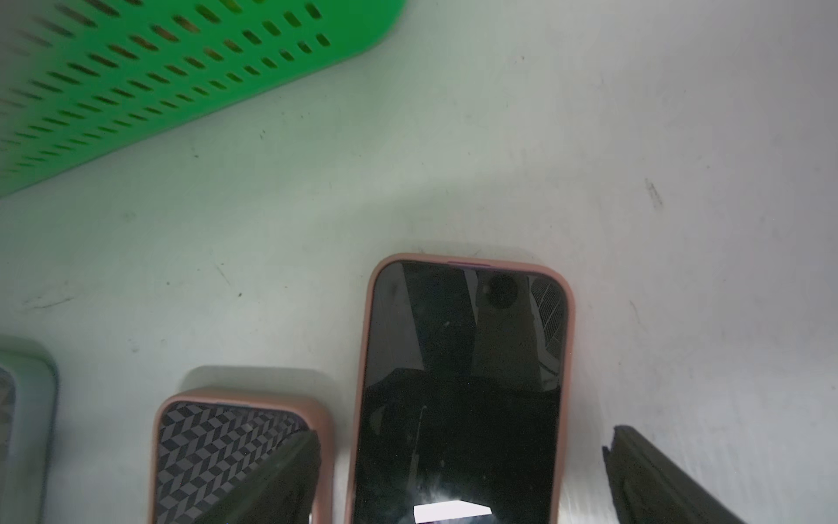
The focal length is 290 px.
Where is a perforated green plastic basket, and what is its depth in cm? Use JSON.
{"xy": [115, 70], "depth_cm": 9.5}
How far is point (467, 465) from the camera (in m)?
0.106
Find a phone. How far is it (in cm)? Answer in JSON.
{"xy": [458, 450], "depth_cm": 10.7}
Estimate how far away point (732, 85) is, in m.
0.105
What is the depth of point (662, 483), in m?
0.067
